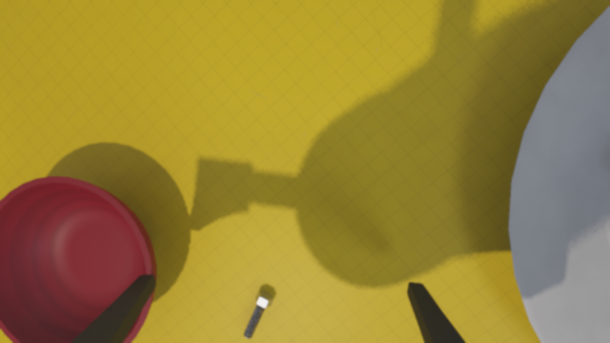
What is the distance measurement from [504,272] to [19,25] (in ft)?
0.93

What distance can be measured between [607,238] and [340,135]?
12.5 cm

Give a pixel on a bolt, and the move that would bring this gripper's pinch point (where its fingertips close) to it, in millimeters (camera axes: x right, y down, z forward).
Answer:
(258, 312), offset (-13, 22, 24)

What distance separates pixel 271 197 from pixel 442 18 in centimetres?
11.7

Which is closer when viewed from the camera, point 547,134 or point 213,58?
point 547,134

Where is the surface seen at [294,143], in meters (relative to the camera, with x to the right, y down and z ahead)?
(-0.005, -0.014, 0.171)

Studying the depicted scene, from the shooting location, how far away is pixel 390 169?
166 mm

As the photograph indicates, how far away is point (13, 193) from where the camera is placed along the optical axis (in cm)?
16.3

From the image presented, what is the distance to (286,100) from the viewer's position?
17.0cm

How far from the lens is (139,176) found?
0.18 m

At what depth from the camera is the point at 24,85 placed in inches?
7.51

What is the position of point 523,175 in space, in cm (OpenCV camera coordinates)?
(8.6, 0.2, 13.6)

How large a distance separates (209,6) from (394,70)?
9.7 centimetres

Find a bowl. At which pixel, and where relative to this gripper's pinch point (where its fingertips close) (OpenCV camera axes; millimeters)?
(67, 258), offset (-120, -1, 40)

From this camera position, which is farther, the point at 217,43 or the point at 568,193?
the point at 217,43

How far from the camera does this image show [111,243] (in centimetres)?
18.5

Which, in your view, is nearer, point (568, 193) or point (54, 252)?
point (568, 193)

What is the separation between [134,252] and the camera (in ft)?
0.60

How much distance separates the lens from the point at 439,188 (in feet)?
0.53
